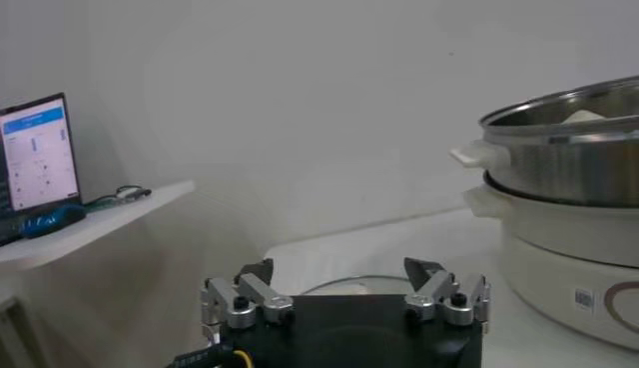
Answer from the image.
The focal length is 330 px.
<question>Is the spot at pixel column 70, row 148 at less than 0.3 m from the camera? Write 1 for yes and 0 for no.</question>
<answer>0</answer>
<question>For this image, determine the depth of the steamer at column 559, row 161.</question>
<answer>Approximately 0.282 m</answer>
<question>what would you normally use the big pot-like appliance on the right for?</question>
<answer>it's normally used for cooking or steaming food.</answer>
<question>what depth is the screen at column 39, row 155 at</question>
<answer>Approximately 0.730 m</answer>
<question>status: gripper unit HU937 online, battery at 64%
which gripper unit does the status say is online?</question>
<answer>the unit that's online is HU937.</answer>
<question>Would you say the spot at pixel column 431, row 192 sits under 1 m away from the camera? Write 1 for yes and 0 for no.</question>
<answer>1</answer>
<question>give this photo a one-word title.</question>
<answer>steamer</answer>
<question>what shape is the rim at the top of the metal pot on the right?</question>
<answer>the rim is round.</answer>
